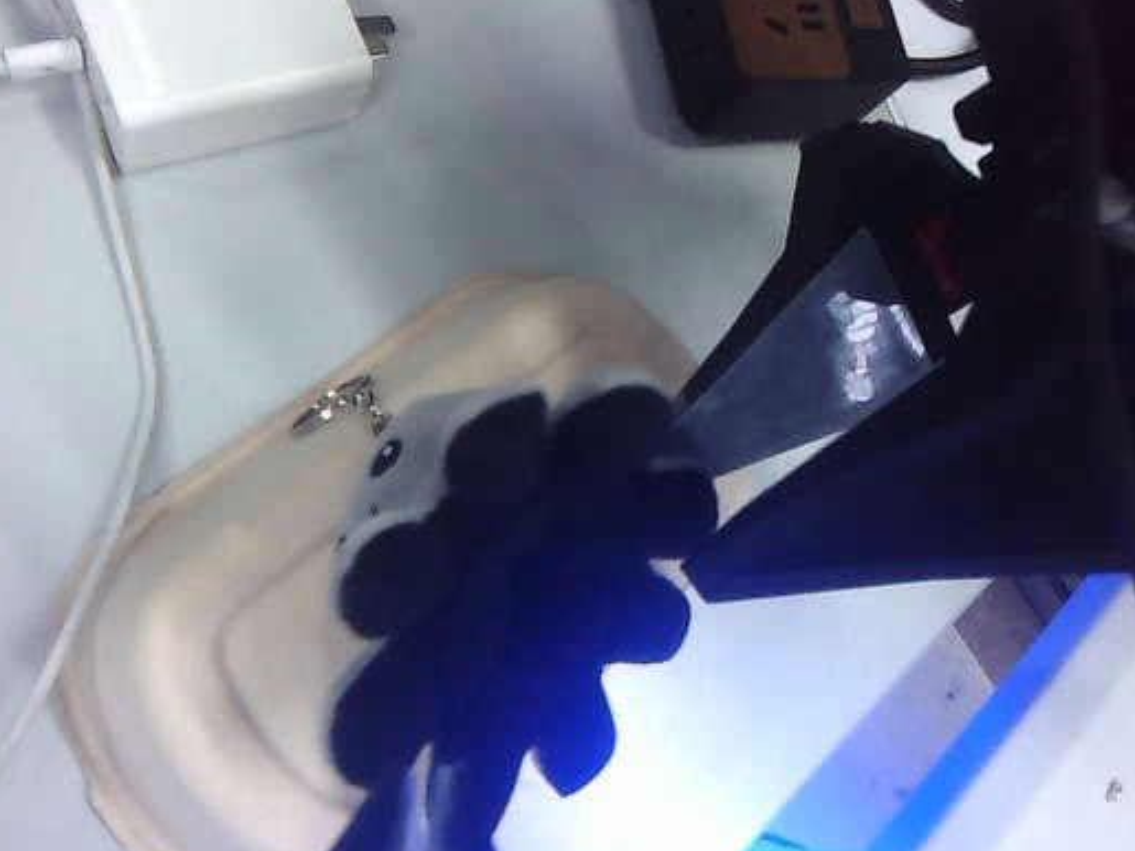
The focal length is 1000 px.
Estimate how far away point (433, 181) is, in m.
0.30
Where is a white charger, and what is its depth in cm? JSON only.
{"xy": [236, 47], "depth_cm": 25.5}
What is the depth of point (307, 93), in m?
0.27
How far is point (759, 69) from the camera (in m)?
0.30
